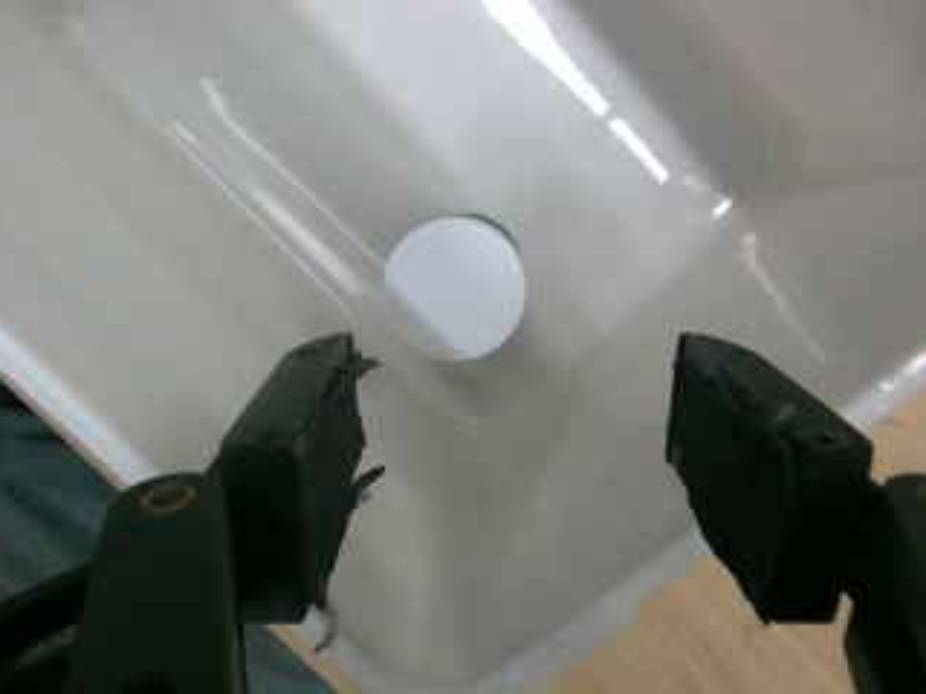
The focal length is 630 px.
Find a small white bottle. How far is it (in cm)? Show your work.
Location: (458, 284)
Edges: (433, 220), (478, 357)
Span in the image = √((478 - 433)² + (357 - 220)²) = 144 px
Real span ≈ 4.0 cm
Distance from the camera = focal length · real span / span in the image = 630 · 4.0 / 144 = 17.5 cm
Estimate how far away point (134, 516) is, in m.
0.06
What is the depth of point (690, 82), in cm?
20.8
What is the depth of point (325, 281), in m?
0.23
